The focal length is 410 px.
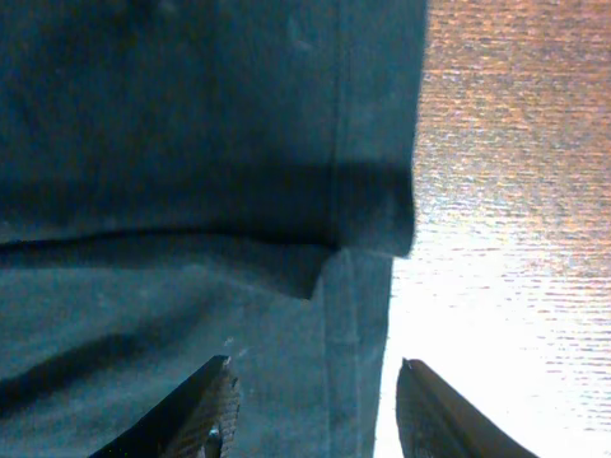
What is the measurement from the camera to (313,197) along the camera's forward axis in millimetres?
121

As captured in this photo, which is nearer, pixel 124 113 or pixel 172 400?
pixel 172 400

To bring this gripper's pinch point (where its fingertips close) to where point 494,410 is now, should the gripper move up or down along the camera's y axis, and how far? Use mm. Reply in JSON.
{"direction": "down", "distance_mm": 32}

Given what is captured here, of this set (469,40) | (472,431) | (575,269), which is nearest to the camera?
(472,431)

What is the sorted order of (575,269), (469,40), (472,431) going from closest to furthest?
(472,431) → (469,40) → (575,269)

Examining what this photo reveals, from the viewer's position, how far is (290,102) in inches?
4.42

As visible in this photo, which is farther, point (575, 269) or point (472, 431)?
point (575, 269)

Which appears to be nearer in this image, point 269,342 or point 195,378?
point 195,378

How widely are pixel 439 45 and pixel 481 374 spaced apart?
0.110 m

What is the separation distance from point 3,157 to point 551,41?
0.516 ft

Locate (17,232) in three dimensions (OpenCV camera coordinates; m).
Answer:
(-0.084, 0.001, 0.122)

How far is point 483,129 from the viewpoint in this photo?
11.8 centimetres

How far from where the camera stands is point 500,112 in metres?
0.117

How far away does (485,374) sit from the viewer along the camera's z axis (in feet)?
0.474

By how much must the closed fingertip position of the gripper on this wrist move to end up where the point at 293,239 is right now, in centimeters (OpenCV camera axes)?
(-0.6, -3.1, 3.1)

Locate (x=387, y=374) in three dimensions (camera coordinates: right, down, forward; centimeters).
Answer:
(2.8, 5.0, 14.1)

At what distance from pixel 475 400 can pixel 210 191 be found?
0.118m

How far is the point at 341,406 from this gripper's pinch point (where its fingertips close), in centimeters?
5.3

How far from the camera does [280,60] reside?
0.109m

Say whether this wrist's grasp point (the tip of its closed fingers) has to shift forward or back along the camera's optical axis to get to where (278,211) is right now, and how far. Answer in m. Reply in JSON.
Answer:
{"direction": "forward", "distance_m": 0.028}

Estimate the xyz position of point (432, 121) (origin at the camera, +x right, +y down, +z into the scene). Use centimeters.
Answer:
(3.6, -3.1, 11.7)

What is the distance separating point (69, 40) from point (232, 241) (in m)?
0.068

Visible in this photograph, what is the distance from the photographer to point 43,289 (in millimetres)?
127

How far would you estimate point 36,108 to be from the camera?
114 mm

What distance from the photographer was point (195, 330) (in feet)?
0.434

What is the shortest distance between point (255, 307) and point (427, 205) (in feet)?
0.203

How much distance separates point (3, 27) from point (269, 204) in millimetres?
82
